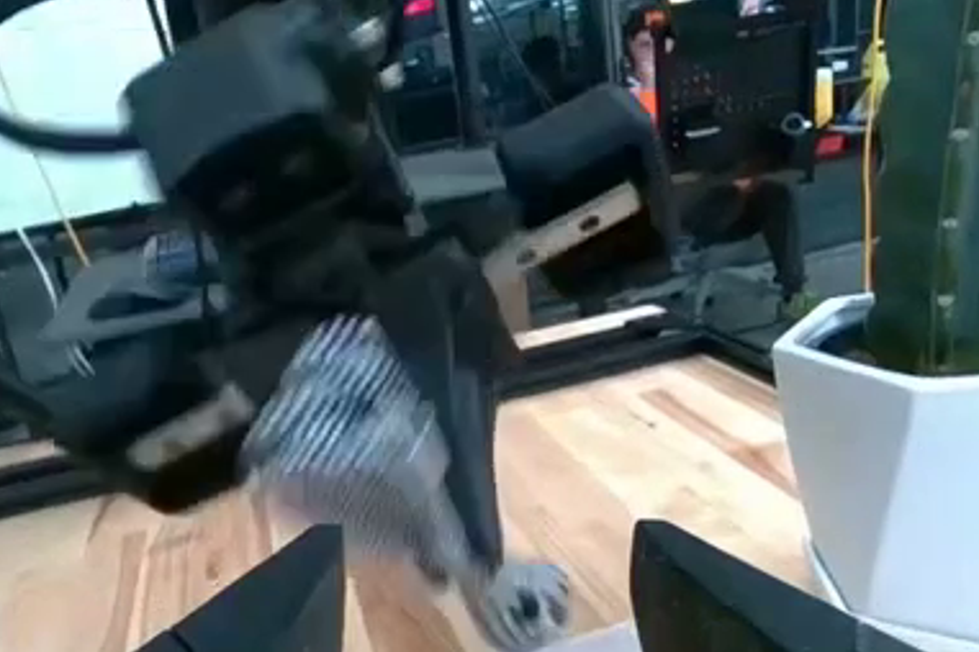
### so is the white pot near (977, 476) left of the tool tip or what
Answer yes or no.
No.

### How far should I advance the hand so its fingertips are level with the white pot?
18.1 cm.

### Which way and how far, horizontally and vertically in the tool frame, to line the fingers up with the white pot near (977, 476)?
Right by 19.4 cm, down by 7.3 cm.

